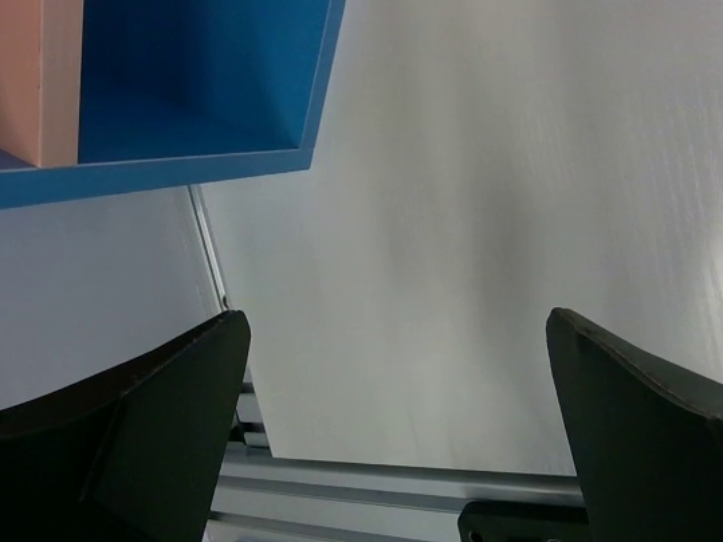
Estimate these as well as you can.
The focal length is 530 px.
> Compute the norm of the vector from point 133,59 to point 530,62. (in mm) No need to be exact.
228 millimetres.
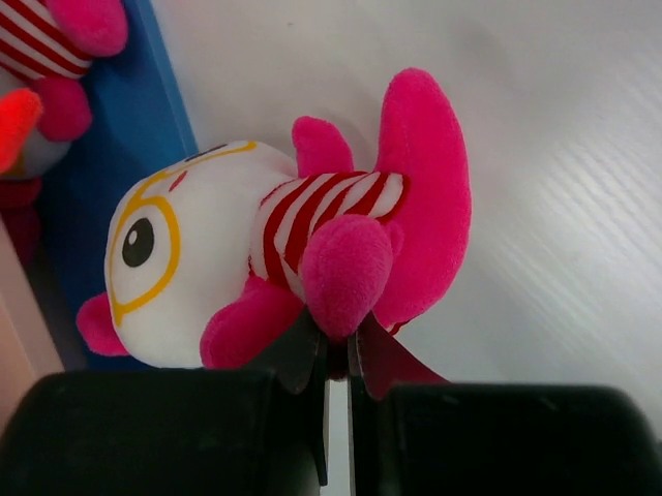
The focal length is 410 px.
> Compute the norm of the vector from point 365,289 to point 634,242. (in mm) No need to be exact.
155 millimetres.
